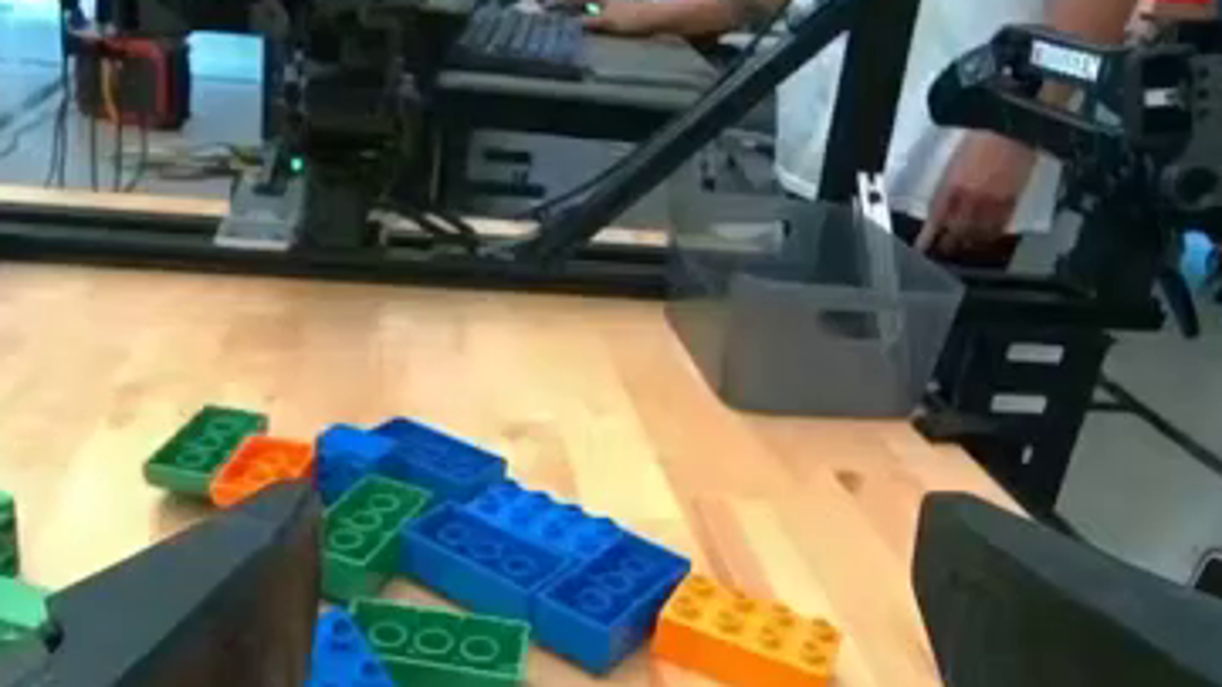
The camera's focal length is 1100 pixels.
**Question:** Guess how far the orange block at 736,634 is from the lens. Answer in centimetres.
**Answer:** 41.0 centimetres.

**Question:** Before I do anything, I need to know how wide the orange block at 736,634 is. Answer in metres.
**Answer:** 0.034 metres.

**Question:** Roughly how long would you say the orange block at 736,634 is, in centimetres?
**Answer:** 6.4 centimetres.

